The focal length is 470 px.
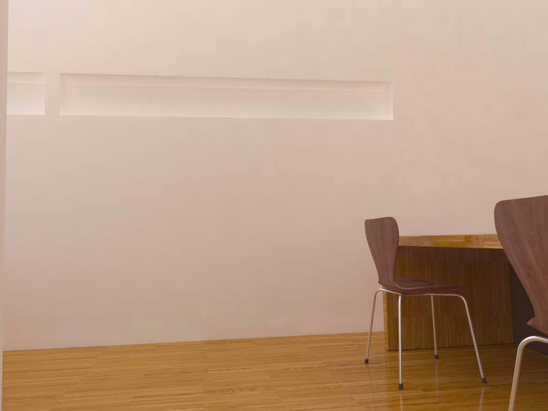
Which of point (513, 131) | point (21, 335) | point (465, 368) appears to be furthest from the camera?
point (513, 131)

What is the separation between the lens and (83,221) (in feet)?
9.31

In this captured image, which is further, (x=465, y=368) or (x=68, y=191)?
(x=68, y=191)

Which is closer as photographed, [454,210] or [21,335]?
[21,335]

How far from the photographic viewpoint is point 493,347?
2.56 meters

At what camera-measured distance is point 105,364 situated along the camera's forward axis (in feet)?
7.81

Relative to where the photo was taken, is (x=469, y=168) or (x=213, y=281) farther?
(x=469, y=168)

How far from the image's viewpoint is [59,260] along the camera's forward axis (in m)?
2.80

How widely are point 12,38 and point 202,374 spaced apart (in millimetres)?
2281

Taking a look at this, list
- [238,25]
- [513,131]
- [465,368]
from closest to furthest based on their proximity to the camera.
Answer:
[465,368] < [238,25] < [513,131]

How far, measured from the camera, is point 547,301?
1.06 m

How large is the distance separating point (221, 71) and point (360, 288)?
64.9 inches

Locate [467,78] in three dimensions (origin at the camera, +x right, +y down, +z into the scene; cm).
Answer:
(133, -87, 326)

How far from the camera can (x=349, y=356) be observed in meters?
2.43

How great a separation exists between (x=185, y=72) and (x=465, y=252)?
6.52 ft

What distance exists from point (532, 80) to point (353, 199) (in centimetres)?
157

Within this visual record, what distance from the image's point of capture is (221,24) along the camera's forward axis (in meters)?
3.05

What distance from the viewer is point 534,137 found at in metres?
3.30

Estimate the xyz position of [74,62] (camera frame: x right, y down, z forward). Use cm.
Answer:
(-122, -87, 290)

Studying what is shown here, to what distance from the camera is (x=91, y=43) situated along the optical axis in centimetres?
292

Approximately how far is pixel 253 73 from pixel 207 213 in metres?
0.95

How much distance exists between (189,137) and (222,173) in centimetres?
31

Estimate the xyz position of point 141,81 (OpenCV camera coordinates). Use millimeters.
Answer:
(-857, -802, 3058)
